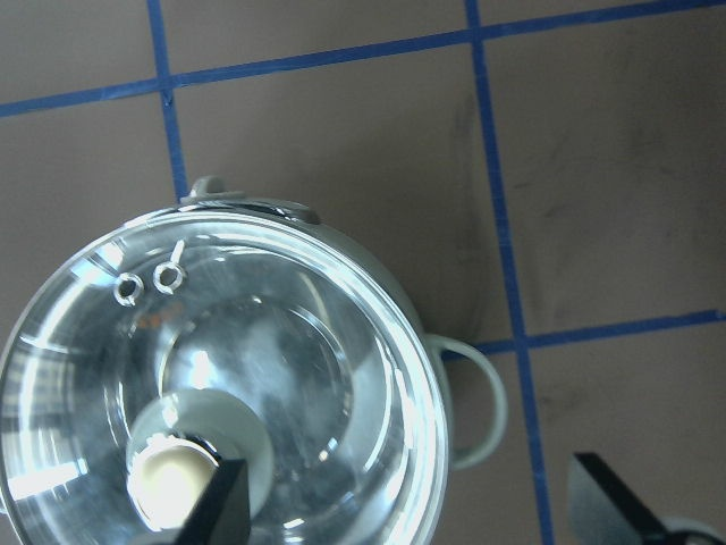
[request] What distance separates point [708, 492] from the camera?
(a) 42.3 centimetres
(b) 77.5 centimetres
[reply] (a)
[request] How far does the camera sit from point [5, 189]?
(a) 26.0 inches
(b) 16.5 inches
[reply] (b)
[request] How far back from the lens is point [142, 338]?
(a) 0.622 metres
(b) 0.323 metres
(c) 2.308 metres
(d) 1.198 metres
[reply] (b)
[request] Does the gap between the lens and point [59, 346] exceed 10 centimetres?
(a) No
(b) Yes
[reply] (b)
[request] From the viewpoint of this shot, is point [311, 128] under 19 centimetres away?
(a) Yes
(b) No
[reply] (b)
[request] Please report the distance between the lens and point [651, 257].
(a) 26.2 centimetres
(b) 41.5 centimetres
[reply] (b)
